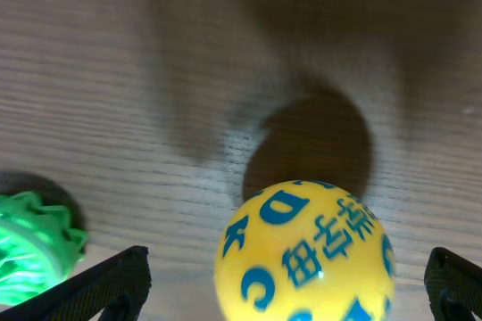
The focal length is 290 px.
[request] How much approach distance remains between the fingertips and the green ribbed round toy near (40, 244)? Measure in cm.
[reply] 2.4 cm.
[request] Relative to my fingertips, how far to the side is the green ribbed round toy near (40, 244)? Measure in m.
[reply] Left 0.104 m.
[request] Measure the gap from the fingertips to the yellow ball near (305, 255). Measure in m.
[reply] 0.018 m.
